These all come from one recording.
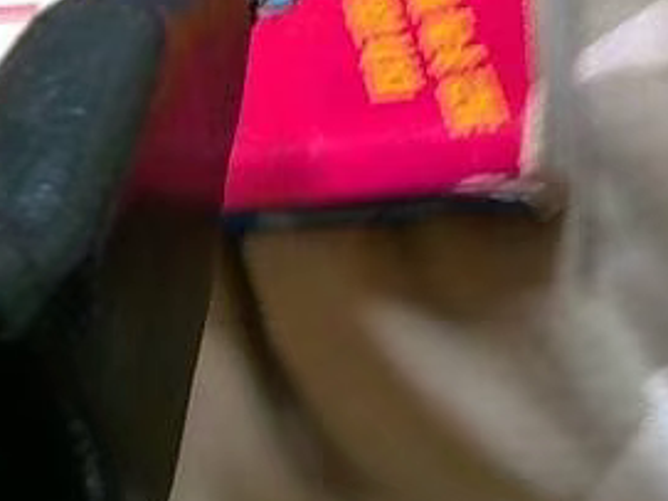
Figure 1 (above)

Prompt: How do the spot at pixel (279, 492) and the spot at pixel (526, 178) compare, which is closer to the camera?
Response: The spot at pixel (526, 178).

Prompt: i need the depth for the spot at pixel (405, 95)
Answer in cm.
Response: About 11.1 cm.

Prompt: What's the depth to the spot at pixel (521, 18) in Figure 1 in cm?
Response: About 10.6 cm.

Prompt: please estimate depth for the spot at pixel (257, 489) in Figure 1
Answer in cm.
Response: About 13.4 cm.

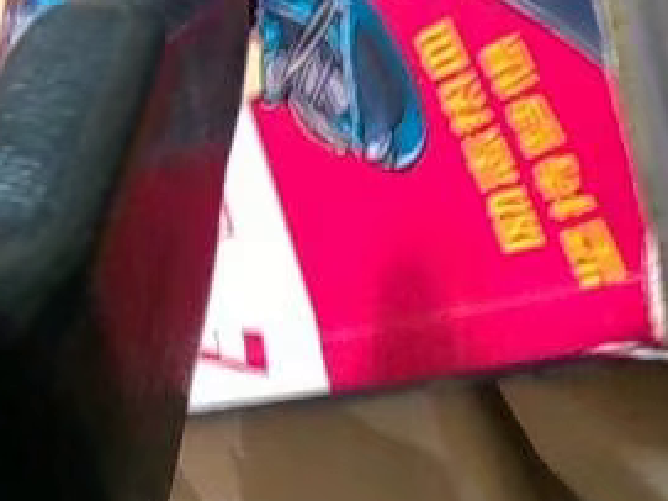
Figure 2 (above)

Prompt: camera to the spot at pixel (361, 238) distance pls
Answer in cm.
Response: About 12.7 cm.

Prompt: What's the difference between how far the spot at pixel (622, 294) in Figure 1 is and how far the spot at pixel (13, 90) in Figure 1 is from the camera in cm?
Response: About 3.7 cm.

